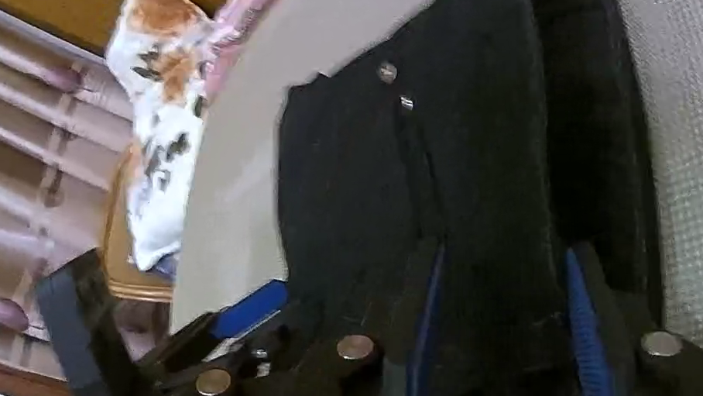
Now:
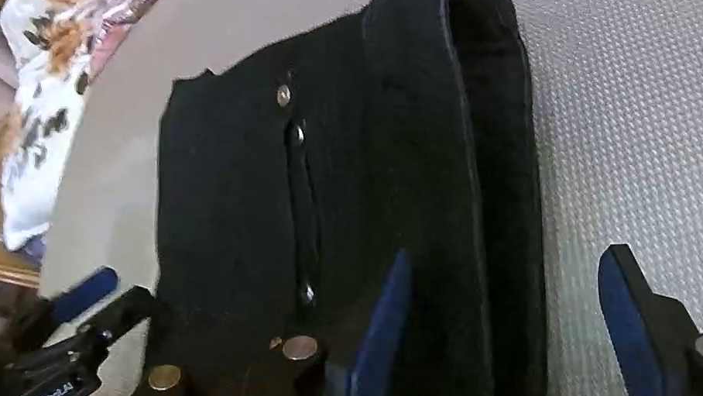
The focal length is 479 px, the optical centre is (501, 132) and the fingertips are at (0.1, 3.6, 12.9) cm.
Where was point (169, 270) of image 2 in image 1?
[294, 272]
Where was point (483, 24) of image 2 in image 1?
out of view
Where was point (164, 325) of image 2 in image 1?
[291, 328]
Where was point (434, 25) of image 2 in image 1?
out of view
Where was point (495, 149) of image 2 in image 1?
[598, 104]
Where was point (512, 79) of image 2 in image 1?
[602, 29]
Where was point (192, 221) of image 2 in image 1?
[315, 219]
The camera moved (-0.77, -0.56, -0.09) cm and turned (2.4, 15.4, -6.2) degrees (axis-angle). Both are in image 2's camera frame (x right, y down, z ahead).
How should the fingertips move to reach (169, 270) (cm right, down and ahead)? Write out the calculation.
In image 1: (294, 272)
Lens distortion: too large to triangulate
Estimated depth: about 22.2 cm
Right of the camera: about -19.4 cm
Down from the camera: about 8.1 cm
From the fingertips = (right, down, depth) - fingertips = (-19.4, 8.1, 22.2) - (0.1, 3.6, 12.9) = (-19.5, 4.5, 9.3) cm
If I closed now, would that point be between the fingertips? no
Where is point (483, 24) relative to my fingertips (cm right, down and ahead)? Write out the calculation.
In image 1: out of view, so can't triangulate
Estimated depth: about 17.8 cm
Right of the camera = (x - centre x) * depth / focal length = (483 - 501) * 17.8 / 479 = -0.7 cm
Down from the camera = (y - centre y) * depth / focal length = (24 - 132) * 17.8 / 479 = -4.0 cm
From the fingertips = (right, down, depth) - fingertips = (-0.7, -4.0, 17.8) - (0.1, 3.6, 12.9) = (-0.8, -7.6, 4.9) cm
If I closed now, would that point be between the fingertips? no
